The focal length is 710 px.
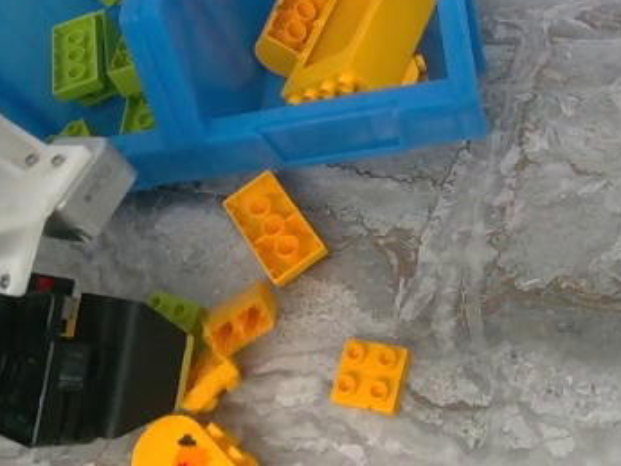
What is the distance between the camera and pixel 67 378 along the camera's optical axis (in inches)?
10.98

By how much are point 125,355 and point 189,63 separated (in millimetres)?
155

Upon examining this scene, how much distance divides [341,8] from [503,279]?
0.187 metres

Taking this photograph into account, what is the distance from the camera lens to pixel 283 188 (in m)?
0.381

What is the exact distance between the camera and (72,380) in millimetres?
280

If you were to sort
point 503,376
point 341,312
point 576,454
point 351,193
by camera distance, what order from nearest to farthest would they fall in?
point 576,454, point 503,376, point 341,312, point 351,193

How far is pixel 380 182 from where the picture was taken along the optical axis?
38.8 centimetres

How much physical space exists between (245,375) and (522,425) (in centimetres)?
14.1

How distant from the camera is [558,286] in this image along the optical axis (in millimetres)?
324

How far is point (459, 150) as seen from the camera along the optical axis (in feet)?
1.248

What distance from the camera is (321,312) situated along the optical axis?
363 millimetres

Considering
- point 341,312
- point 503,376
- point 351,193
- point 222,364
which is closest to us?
point 503,376

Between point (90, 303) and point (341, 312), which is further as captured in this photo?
point (341, 312)

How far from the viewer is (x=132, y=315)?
29.7 centimetres

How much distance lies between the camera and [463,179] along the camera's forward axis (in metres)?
0.371

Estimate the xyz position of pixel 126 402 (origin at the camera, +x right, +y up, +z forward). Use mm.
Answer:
(-77, -72, 296)

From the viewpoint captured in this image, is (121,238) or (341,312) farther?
(121,238)

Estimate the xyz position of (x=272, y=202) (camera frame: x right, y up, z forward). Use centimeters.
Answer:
(-2.0, 1.6, 38.6)

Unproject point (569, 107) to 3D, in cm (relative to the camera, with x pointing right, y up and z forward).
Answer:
(13.7, 6.6, 36.9)

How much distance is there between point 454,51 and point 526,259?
0.342 ft

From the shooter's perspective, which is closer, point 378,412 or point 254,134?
point 378,412

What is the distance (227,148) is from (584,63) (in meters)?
0.197

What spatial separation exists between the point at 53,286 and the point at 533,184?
0.233 metres
